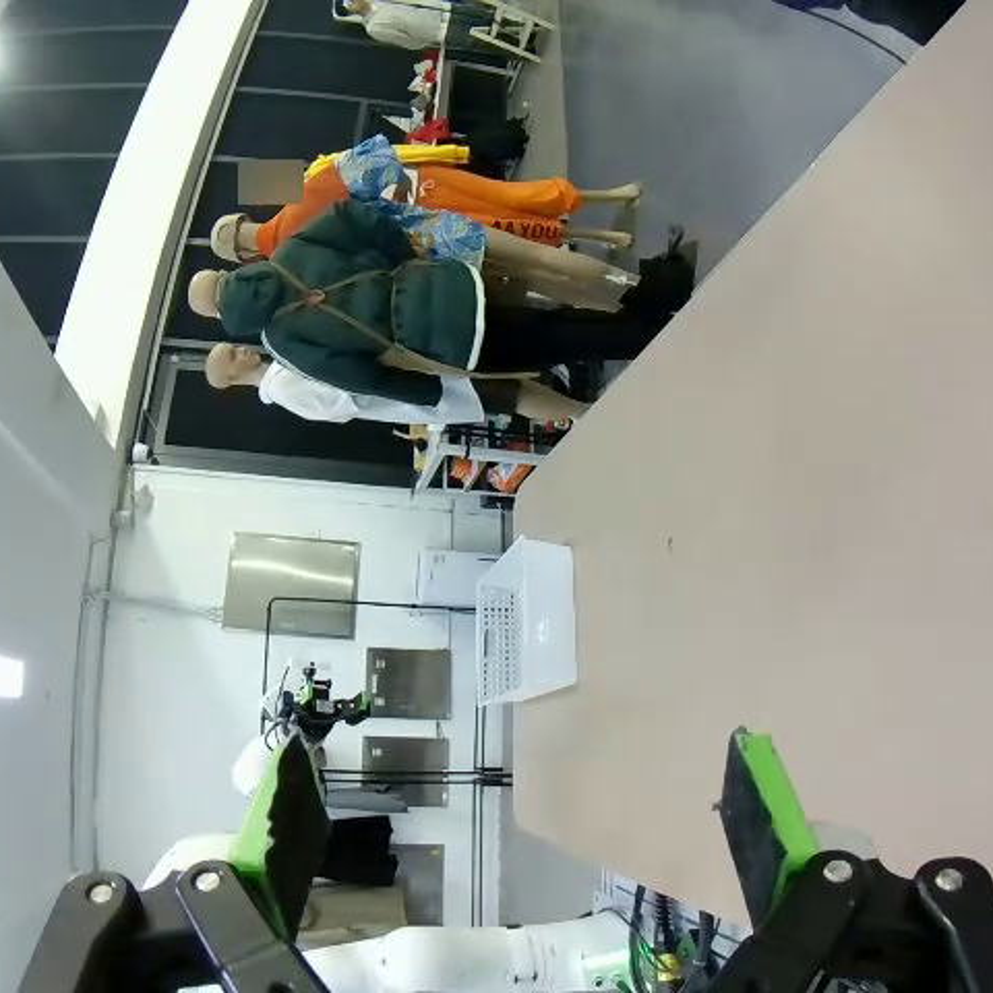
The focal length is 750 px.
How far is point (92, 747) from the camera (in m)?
3.59
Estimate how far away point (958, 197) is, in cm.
37.9
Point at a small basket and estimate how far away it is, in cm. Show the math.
Pixel: (522, 594)
Opposite edges: (521, 538), (528, 698)
Size in the image = sqrt((528 - 521)^2 + (698 - 538)^2) = 160 px
Actual size ≈ 24.5 cm
Distance from the camera = focal length * actual size / size in the image = 750 * 24.5 / 160 = 114.8 cm
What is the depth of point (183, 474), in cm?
425.8
